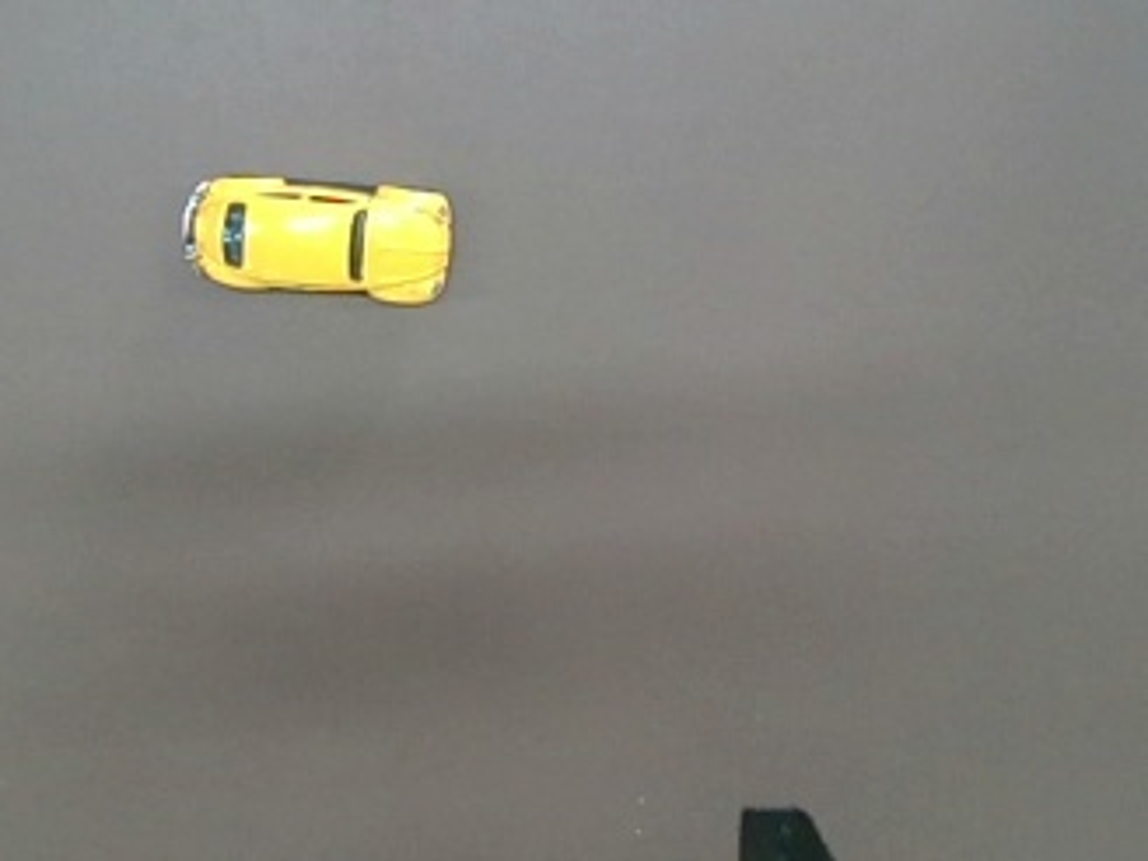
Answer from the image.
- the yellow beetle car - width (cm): 4.7
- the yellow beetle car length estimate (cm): 11.0
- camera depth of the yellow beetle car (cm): 55.1
